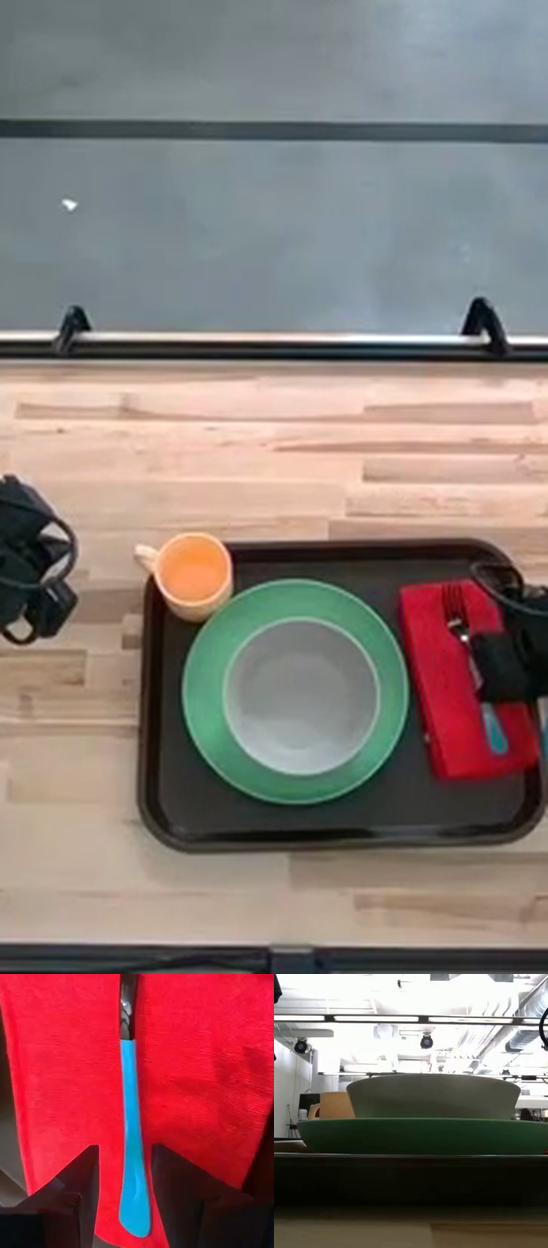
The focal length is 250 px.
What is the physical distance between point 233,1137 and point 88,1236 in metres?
0.058

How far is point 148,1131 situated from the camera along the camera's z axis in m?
0.109

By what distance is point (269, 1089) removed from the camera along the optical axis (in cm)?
7.9

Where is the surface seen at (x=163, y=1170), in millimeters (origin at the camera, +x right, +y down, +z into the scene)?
(9, 20, 86)

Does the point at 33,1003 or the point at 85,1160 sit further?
the point at 33,1003

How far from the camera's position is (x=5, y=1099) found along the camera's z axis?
0.575ft

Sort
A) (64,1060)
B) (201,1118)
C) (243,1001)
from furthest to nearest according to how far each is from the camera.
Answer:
(64,1060), (201,1118), (243,1001)

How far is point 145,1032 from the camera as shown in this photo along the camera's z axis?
3.54 inches

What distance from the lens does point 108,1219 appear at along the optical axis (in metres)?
0.153

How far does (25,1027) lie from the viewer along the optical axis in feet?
0.388

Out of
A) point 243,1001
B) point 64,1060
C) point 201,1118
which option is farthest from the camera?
point 64,1060

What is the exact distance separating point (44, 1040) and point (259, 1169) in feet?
0.350

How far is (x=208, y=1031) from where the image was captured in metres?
0.080

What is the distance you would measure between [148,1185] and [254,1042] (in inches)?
3.10

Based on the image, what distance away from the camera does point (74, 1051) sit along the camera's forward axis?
0.363 ft

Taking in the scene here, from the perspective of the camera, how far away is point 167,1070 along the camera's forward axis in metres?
0.092

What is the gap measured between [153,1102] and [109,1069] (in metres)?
0.024

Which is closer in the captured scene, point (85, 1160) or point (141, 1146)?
point (85, 1160)

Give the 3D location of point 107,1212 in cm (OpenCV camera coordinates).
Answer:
(-1.8, 6.3, 15.1)

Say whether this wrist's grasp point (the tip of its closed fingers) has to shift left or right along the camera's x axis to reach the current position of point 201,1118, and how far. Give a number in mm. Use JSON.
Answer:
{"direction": "right", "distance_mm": 29}

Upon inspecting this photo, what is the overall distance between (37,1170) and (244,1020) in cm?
16.5

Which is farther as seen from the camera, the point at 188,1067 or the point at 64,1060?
the point at 64,1060

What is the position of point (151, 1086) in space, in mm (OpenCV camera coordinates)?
(5, -9, 99)

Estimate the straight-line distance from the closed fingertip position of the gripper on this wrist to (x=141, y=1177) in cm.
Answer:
1.9

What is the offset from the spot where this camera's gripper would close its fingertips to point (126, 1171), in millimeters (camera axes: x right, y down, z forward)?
(1, 11, 14)

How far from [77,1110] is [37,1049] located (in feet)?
0.125

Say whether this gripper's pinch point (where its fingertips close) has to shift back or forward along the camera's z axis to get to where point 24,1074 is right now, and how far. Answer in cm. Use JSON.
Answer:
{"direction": "forward", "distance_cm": 2.6}
